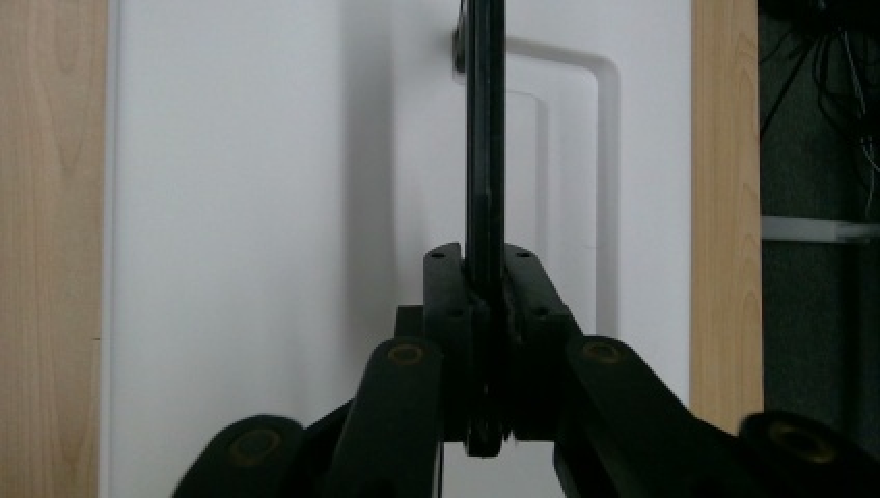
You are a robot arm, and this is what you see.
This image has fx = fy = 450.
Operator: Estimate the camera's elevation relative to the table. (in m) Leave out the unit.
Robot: 0.267
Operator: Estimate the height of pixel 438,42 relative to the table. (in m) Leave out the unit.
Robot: 0.000
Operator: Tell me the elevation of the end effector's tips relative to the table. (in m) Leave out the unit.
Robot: 0.163
